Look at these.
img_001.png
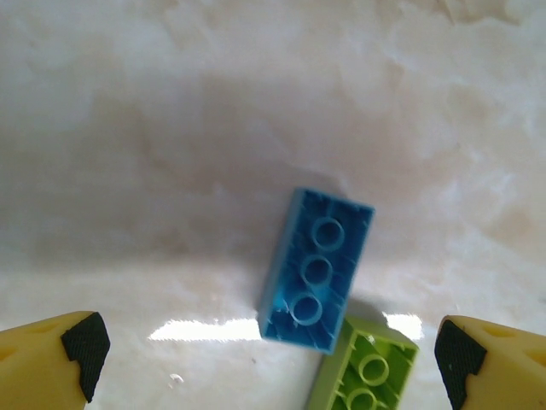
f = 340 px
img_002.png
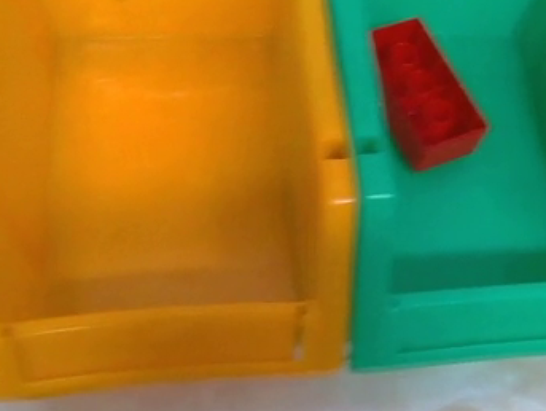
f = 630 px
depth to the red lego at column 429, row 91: 27 cm
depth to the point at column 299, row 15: 22 cm
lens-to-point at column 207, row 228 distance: 26 cm
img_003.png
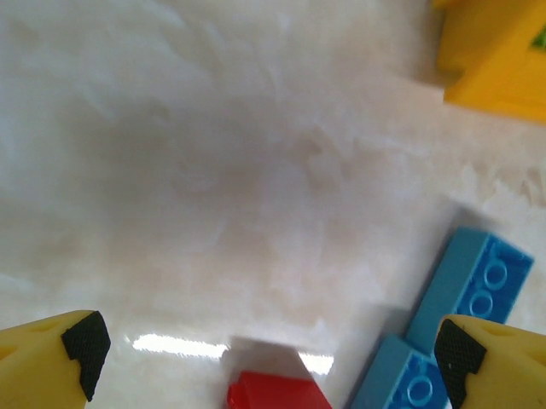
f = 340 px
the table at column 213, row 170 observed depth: 15 cm
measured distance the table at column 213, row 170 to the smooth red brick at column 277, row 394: 10 cm
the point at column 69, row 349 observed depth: 8 cm
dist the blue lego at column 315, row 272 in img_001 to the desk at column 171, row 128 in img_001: 9 cm
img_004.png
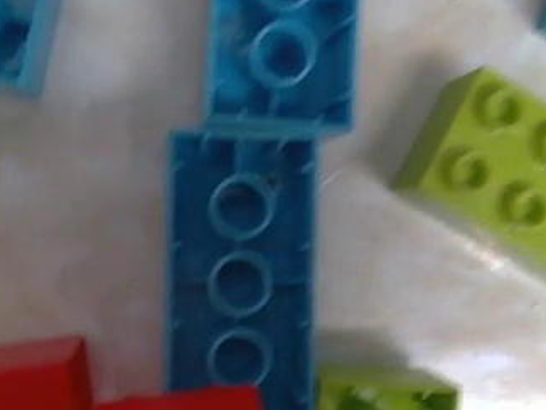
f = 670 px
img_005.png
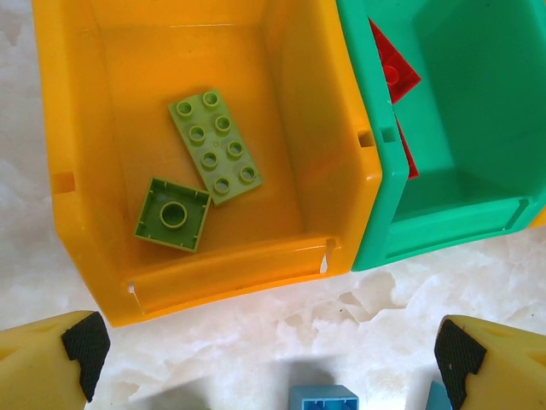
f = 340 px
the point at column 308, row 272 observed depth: 17 cm
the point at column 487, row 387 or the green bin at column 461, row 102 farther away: the green bin at column 461, row 102
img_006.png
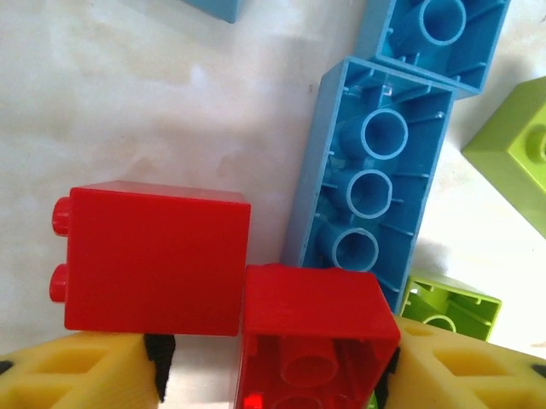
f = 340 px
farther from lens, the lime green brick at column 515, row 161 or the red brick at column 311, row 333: the lime green brick
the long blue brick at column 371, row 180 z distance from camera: 9 cm
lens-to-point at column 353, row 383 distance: 8 cm
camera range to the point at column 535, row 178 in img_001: 17 cm
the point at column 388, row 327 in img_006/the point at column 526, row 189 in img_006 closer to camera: the point at column 388, row 327 in img_006
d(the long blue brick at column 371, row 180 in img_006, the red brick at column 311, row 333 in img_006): 5 cm
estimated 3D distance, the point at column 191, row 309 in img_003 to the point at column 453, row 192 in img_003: 14 cm
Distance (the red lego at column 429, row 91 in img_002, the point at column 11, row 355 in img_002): 19 cm
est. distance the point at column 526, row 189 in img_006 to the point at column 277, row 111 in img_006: 8 cm
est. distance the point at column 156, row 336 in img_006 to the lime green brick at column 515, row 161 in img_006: 11 cm
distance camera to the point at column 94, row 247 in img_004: 15 cm
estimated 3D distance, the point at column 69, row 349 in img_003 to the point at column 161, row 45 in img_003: 12 cm
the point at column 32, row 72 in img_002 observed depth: 26 cm
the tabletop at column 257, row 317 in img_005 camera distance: 19 cm
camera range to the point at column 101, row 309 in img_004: 15 cm
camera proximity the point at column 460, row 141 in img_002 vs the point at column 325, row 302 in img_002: the point at column 325, row 302 in img_002
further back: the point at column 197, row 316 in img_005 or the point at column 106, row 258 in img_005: the point at column 197, row 316 in img_005
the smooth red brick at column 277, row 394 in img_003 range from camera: 14 cm
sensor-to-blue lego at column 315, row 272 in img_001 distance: 14 cm
